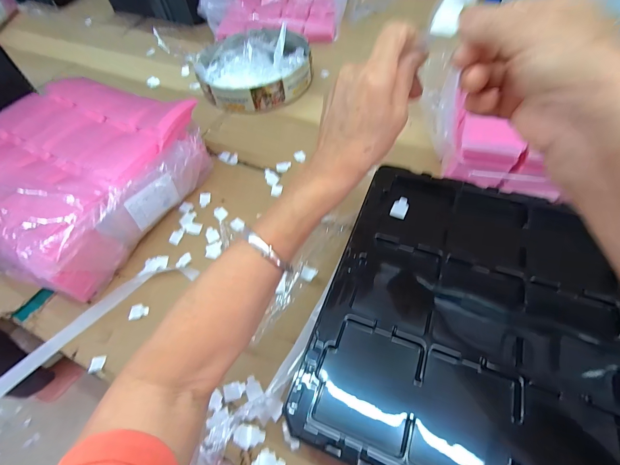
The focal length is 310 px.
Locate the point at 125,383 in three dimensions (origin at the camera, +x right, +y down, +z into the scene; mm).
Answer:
(-130, 106, 222)

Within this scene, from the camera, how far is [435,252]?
0.352 meters

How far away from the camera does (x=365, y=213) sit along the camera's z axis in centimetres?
39.8

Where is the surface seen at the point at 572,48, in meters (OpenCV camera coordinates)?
(0.137, -0.096, 0.164)

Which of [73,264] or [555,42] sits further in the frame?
[73,264]

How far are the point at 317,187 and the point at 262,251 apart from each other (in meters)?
0.066

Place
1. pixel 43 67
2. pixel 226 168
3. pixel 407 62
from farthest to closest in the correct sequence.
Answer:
pixel 43 67 → pixel 226 168 → pixel 407 62

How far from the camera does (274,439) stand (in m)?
0.345

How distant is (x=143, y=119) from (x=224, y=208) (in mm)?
202

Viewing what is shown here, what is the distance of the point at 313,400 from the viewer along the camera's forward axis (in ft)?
0.911

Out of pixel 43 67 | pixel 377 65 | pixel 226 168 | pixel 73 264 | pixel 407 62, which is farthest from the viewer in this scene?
pixel 43 67

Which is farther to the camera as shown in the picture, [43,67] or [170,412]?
[43,67]

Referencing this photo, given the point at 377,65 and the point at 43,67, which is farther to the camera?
the point at 43,67

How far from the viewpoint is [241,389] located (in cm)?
37.5

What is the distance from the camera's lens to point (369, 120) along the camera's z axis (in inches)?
9.26

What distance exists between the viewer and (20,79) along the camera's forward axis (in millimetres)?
656

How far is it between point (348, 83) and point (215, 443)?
0.379 metres

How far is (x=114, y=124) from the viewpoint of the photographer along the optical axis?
1.764ft

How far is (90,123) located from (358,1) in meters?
0.833

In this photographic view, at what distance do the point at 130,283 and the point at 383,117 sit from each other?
1.388ft

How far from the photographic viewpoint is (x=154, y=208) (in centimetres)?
49.3

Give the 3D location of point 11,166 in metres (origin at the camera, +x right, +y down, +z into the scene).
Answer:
(-0.460, -0.101, 0.485)

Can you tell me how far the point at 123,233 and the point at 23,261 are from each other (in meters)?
0.112
